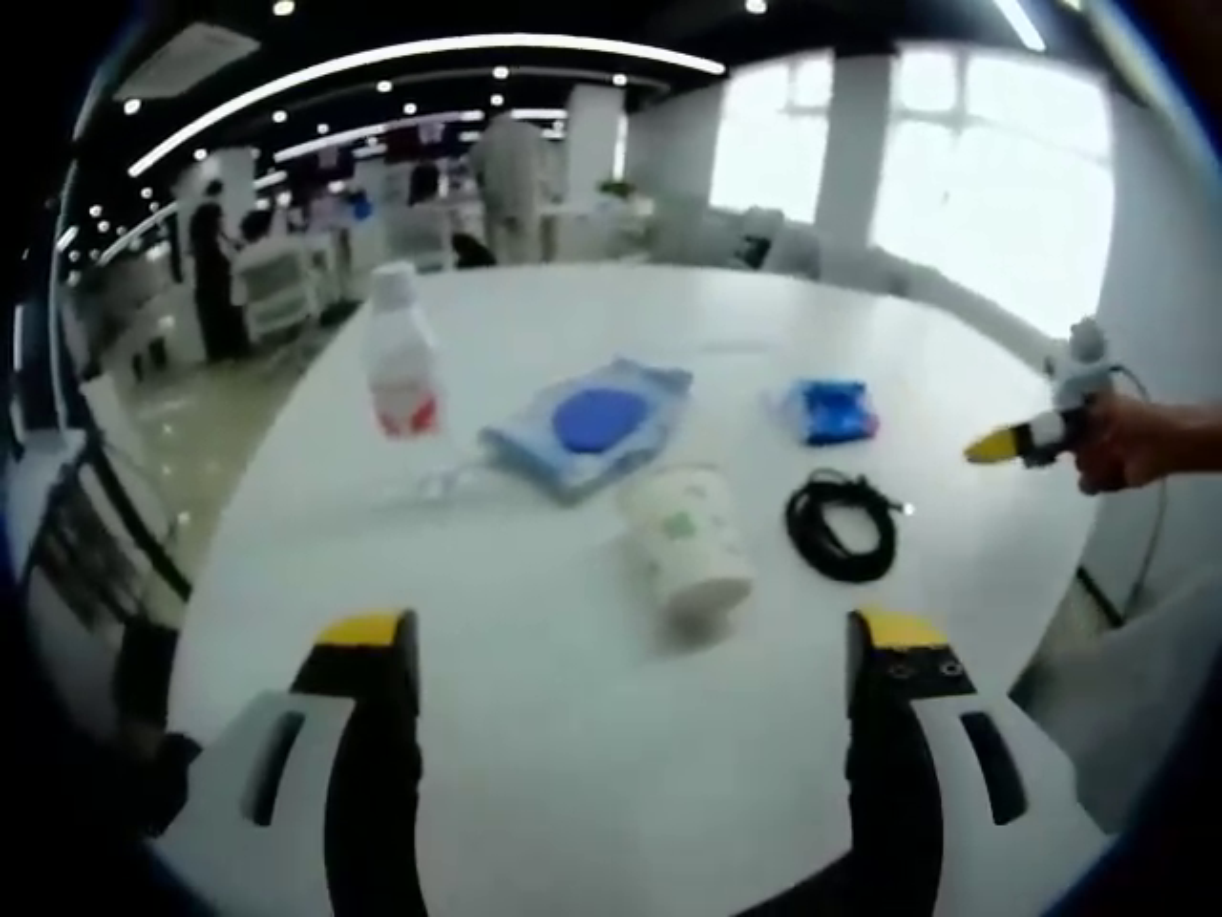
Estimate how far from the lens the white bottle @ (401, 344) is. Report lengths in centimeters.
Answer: 22.1
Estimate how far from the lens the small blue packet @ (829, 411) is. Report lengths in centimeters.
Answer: 42.2
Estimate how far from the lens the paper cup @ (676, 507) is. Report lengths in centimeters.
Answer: 23.1
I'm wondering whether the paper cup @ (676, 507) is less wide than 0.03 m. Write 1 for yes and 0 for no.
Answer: 0
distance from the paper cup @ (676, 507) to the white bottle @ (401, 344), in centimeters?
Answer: 19.7
